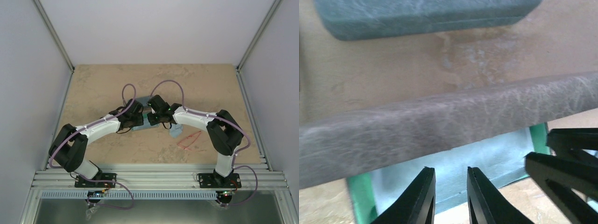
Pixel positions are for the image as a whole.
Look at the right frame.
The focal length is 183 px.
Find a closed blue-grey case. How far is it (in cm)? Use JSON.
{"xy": [425, 15], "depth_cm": 11.7}
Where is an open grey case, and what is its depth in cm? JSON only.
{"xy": [439, 123], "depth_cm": 6.3}
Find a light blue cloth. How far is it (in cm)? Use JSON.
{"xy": [476, 156], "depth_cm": 15.4}
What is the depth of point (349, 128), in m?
0.06
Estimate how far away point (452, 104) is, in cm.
6.4
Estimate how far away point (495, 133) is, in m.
0.07
